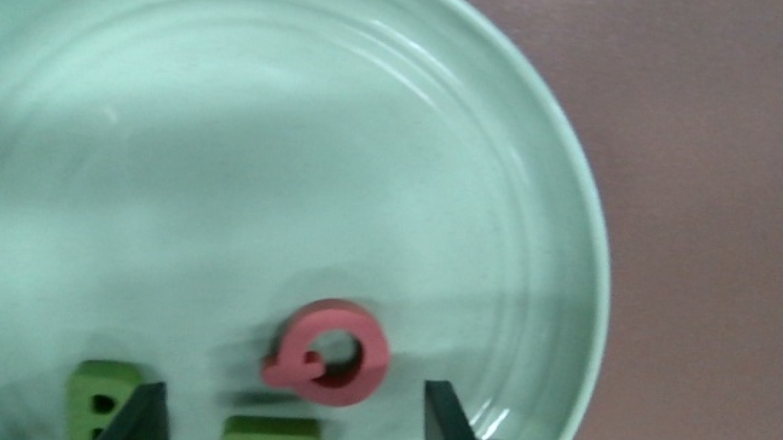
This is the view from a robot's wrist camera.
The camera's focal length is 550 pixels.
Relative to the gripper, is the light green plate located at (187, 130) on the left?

yes

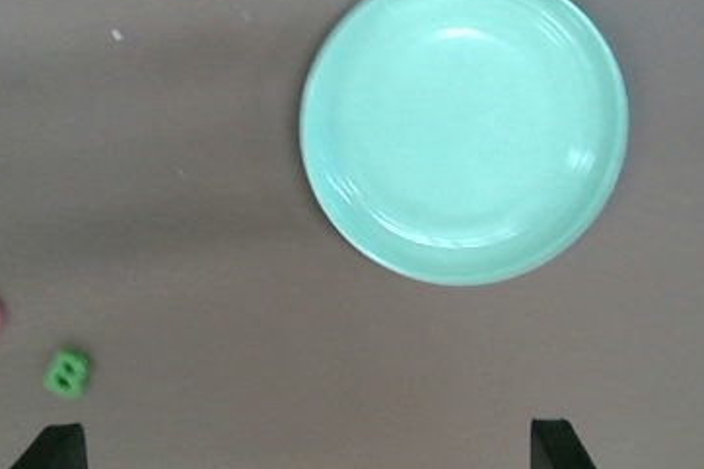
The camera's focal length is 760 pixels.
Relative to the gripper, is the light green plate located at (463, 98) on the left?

no

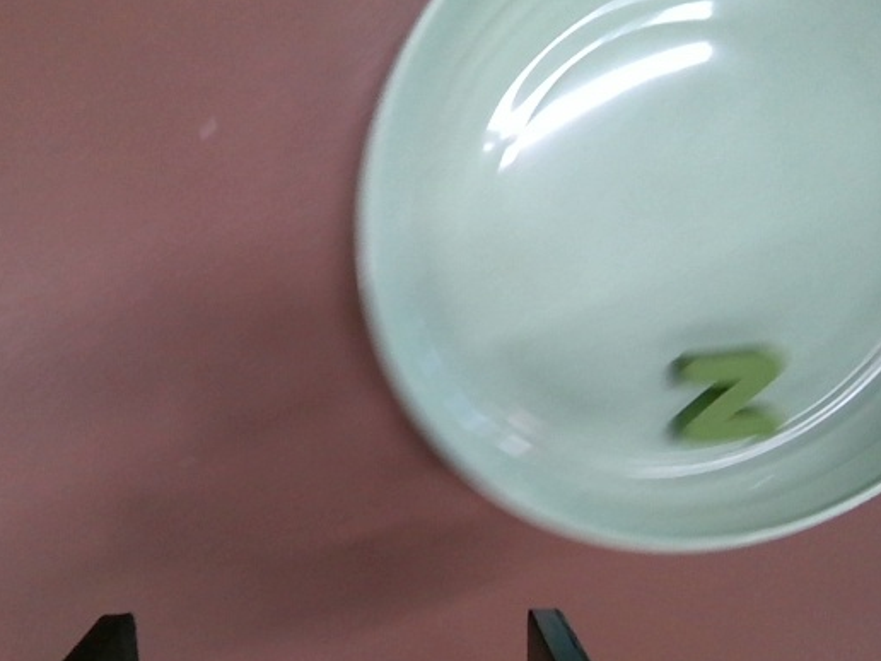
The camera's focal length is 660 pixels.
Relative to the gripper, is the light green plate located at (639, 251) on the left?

no

